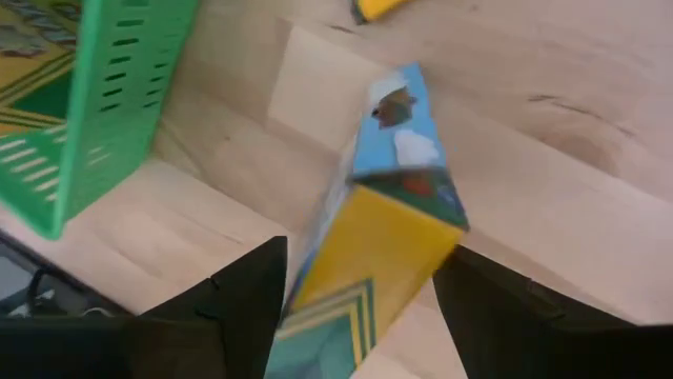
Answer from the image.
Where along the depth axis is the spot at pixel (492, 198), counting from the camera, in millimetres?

135 millimetres

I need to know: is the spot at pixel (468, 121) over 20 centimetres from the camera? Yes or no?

no

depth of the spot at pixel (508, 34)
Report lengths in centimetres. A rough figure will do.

11 centimetres

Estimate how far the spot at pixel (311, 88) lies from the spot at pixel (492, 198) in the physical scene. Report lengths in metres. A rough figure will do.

0.09 metres

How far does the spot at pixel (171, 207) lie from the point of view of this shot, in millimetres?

199 millimetres

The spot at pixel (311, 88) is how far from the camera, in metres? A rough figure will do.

0.14 metres

